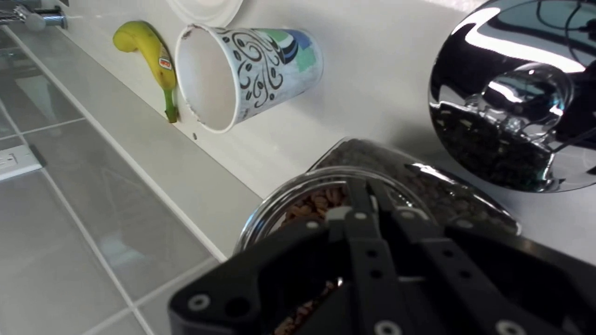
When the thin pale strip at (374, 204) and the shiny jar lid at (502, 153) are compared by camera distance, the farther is the shiny jar lid.
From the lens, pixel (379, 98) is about 299 millimetres away.
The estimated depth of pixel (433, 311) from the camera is 84 millimetres.
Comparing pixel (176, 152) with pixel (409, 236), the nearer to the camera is pixel (409, 236).
